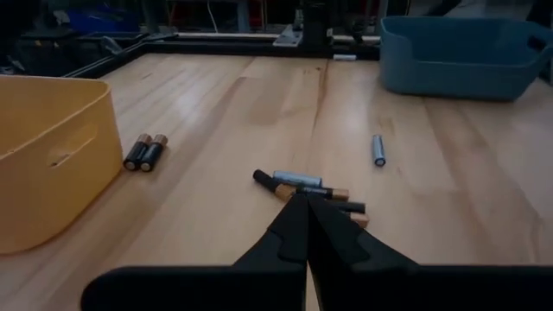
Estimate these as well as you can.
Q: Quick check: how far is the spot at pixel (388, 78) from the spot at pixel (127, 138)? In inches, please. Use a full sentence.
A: The distance of the spot at pixel (388, 78) from the spot at pixel (127, 138) is about 13.7 inches.
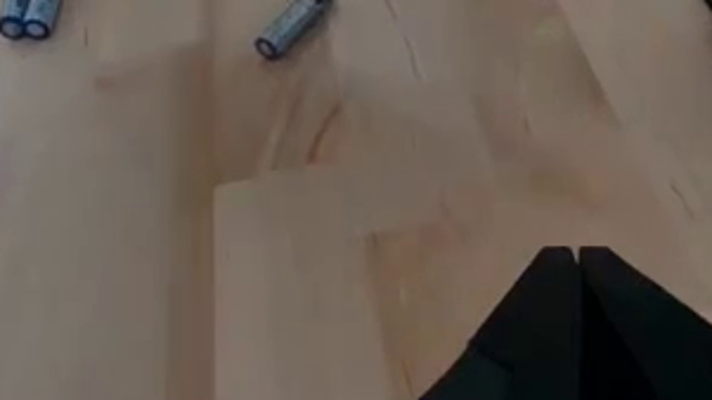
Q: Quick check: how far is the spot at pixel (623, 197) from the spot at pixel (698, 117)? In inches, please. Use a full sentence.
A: The distance of the spot at pixel (623, 197) from the spot at pixel (698, 117) is about 1.8 inches.
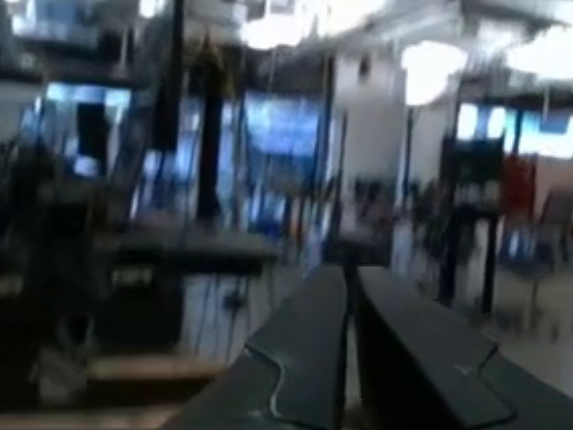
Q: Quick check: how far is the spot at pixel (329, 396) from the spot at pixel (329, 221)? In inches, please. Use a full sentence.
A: The distance of the spot at pixel (329, 396) from the spot at pixel (329, 221) is about 195.3 inches.
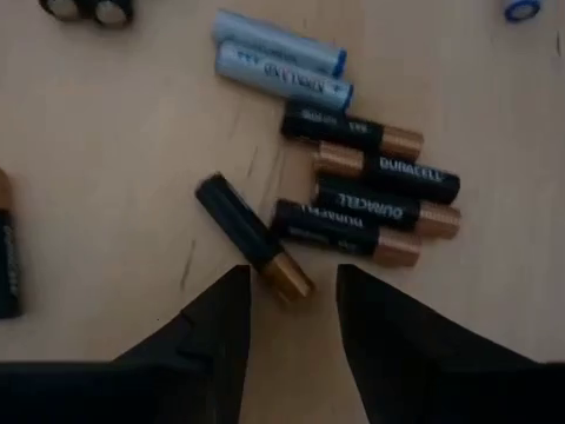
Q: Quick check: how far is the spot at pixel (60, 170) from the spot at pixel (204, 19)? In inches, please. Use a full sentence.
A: The distance of the spot at pixel (60, 170) from the spot at pixel (204, 19) is about 2.6 inches.
